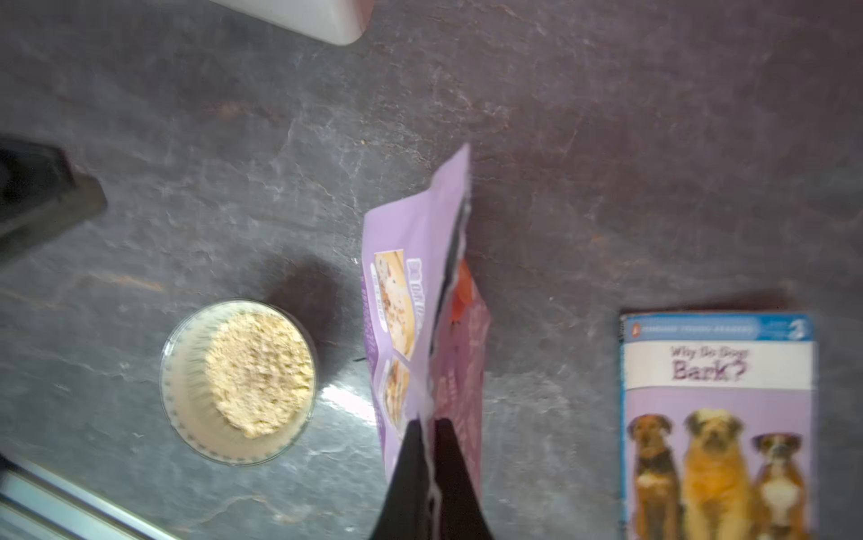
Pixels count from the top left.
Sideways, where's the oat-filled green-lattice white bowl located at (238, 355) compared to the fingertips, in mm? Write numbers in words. left by one hundred forty-nine millimetres
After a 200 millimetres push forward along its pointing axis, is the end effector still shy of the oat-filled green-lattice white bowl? nope
